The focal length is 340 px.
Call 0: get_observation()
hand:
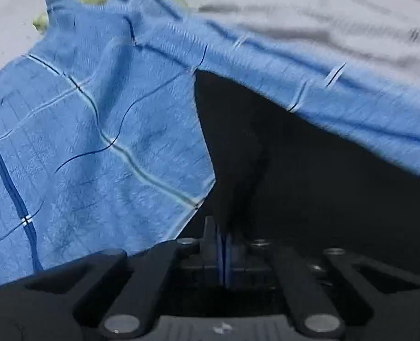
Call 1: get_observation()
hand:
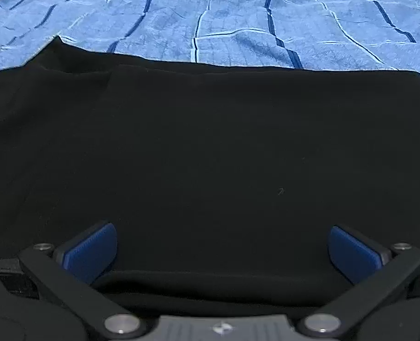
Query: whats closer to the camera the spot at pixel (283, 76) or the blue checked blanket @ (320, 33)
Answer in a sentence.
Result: Of the two, the spot at pixel (283, 76) and the blue checked blanket @ (320, 33), the one nearest the camera is the spot at pixel (283, 76).
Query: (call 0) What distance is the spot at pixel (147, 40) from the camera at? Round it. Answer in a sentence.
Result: Looking through the camera, the spot at pixel (147, 40) is about 13 in away.
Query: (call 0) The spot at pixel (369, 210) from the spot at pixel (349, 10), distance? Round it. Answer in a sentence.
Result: Measured in 3D, the distance from the spot at pixel (369, 210) to the spot at pixel (349, 10) is 11 in.
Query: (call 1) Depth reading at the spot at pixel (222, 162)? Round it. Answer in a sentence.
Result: The spot at pixel (222, 162) has a depth from the camera of 7 in.
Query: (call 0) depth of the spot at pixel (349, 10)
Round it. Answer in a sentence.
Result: Relative to the camera, the spot at pixel (349, 10) sits at a depth of 13 in.
